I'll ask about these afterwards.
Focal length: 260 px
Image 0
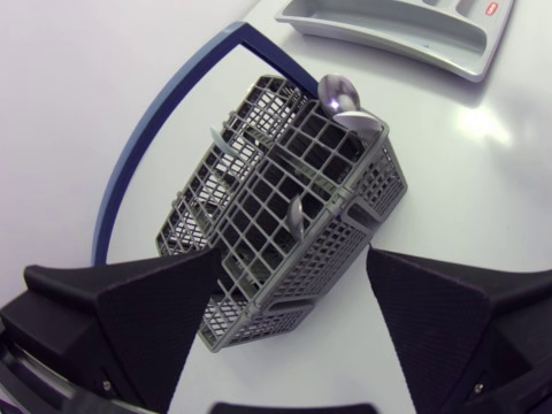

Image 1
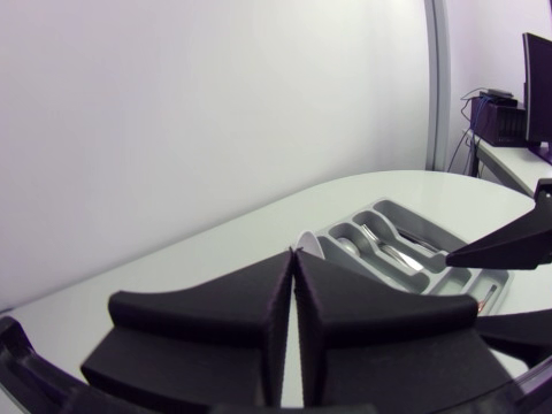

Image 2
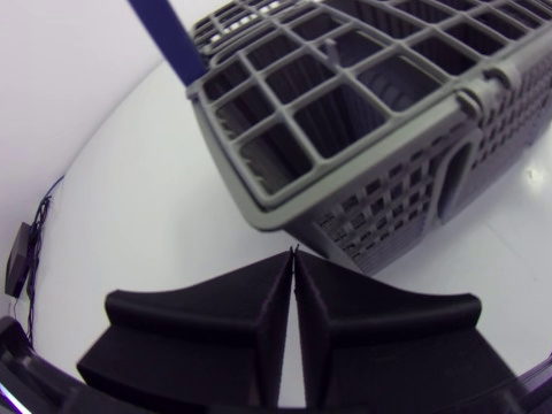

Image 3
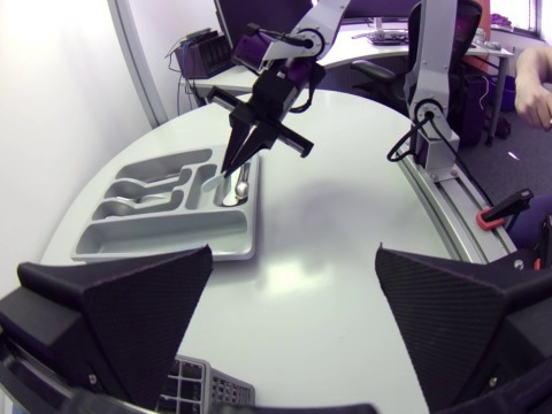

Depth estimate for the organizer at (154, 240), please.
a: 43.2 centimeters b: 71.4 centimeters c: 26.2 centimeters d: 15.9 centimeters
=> a
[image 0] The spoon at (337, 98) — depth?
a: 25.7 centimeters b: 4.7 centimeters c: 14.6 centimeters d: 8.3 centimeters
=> c
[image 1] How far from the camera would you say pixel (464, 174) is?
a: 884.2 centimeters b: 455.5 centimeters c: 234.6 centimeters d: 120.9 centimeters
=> d
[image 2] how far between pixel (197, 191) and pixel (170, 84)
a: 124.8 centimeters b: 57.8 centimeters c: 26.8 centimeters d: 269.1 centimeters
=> c
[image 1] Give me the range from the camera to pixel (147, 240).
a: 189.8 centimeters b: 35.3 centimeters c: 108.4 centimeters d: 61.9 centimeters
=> d
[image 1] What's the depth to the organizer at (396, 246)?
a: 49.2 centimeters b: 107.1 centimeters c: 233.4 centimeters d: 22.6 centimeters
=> a
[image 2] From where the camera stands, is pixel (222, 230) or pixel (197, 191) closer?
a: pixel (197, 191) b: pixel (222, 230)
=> b
